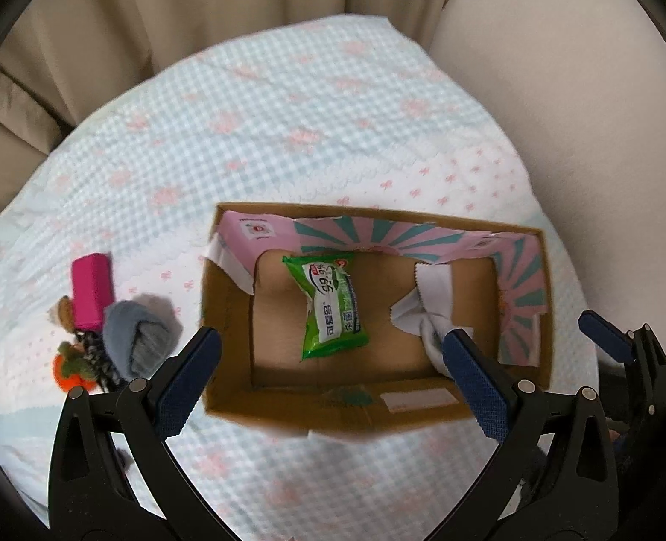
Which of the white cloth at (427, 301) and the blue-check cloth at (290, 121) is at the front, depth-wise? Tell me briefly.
The white cloth, by the look of it.
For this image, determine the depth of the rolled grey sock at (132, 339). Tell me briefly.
21.0 centimetres, roughly.
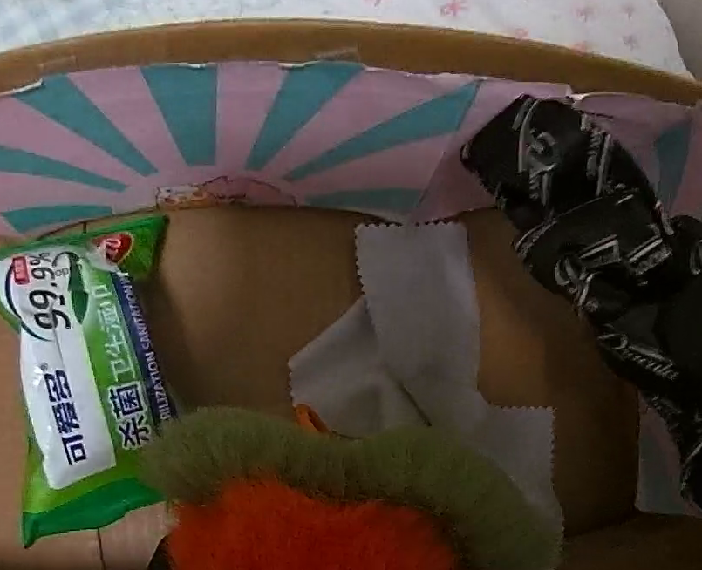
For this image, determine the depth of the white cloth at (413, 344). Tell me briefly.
19.3 centimetres, roughly.
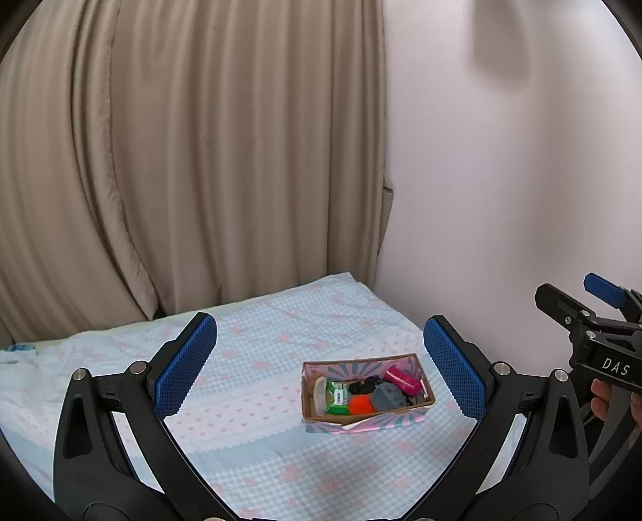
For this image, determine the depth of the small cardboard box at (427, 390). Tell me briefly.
50.5 centimetres, roughly.
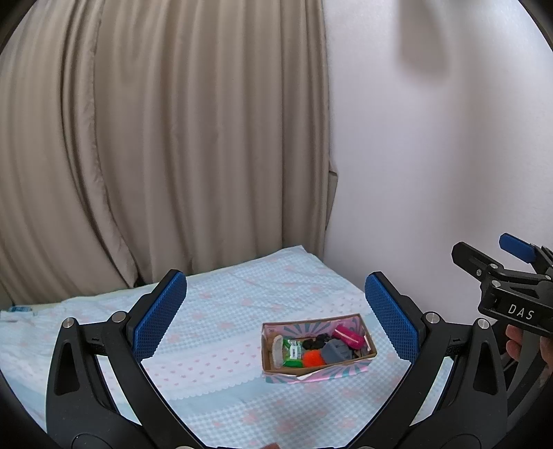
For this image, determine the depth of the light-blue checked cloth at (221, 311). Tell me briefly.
73.7 centimetres, roughly.
